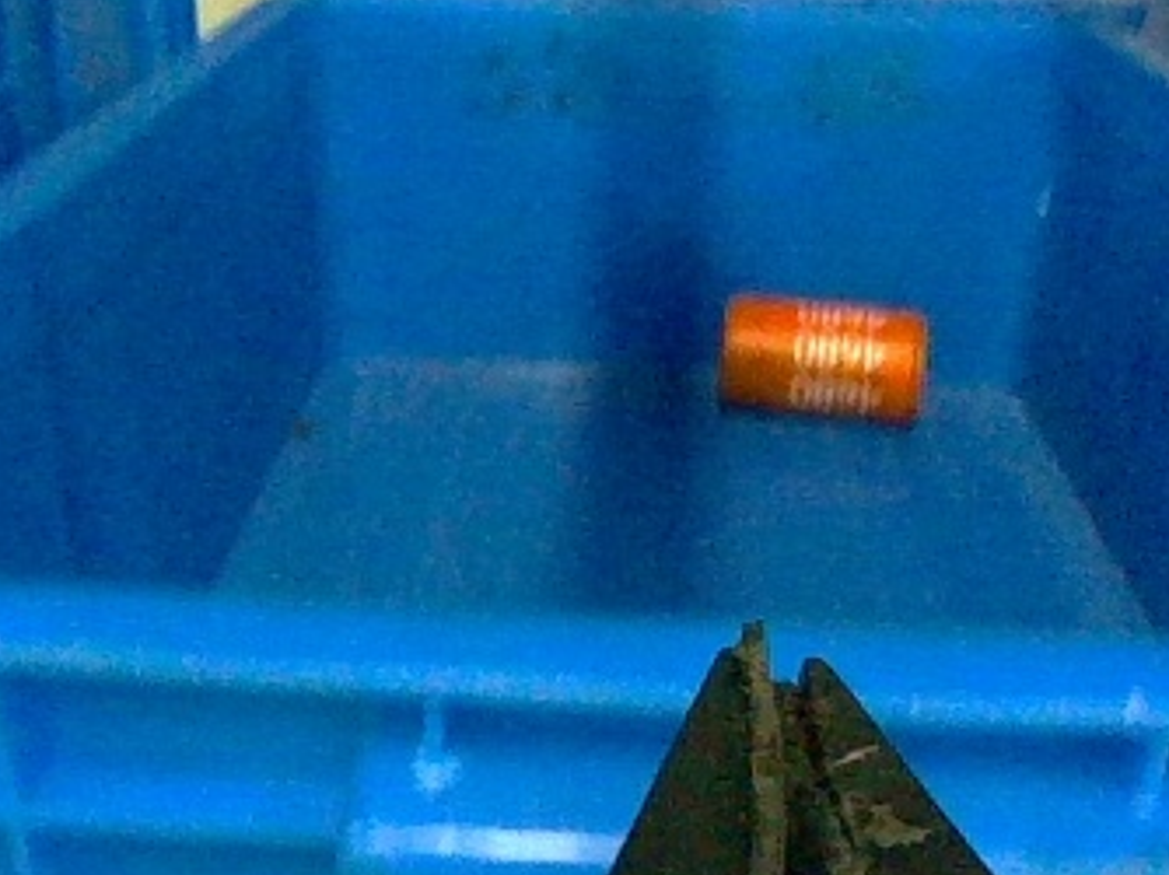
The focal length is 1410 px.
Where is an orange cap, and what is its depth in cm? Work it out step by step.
Pixel: (796, 355)
Endpoints: (725, 347), (924, 369)
Apparent size = sqrt((924 - 725)**2 + (369 - 347)**2) = 200 px
Physical size ~ 7.5 cm
Distance from the camera = focal length * physical size / apparent size = 1410 * 7.5 / 200 = 52.9 cm
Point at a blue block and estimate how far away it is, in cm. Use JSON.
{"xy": [243, 547], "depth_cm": 46.7}
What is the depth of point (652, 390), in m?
0.57
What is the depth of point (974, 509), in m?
0.51
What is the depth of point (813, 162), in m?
0.55
